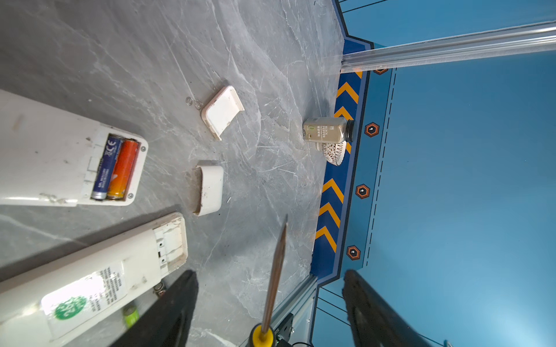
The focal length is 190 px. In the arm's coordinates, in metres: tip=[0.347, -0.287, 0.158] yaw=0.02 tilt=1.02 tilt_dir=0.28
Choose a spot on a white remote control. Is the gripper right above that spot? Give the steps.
White remote control: pixel (54, 162)
Where the gripper would land: (128, 210)
Error right in the image ≈ -0.039 m
Error up in the image ≈ 0.049 m
Image right, in the arm's axes = (cos(yaw), sin(yaw)) = (cos(0.02), sin(0.02)) = (1.000, 0.020)
Image up, in the arm's axes = (-sin(yaw), cos(yaw)) = (-0.020, 1.000)
Move = error right × image right + error up × image up = -0.039 × (1.000, 0.020) + 0.049 × (-0.020, 1.000) = (-0.040, 0.048) m
Target = tip + move = (0.347, -0.287) + (-0.040, 0.048) = (0.307, -0.239) m
Distance to move = √((-0.040)² + 0.048²) = 0.062 m
Lined up (within 0.02 m)? 0.062 ≥ 0.02, so no
